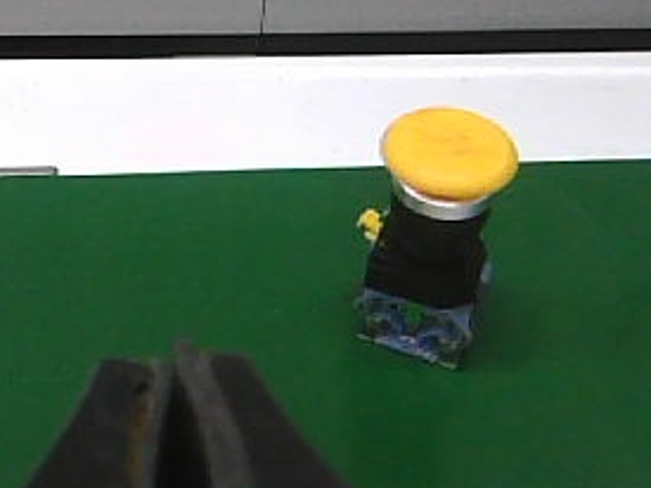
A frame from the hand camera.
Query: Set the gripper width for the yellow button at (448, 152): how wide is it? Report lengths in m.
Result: ~0.039 m.
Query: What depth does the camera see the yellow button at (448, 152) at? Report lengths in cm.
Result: ~33.6 cm.
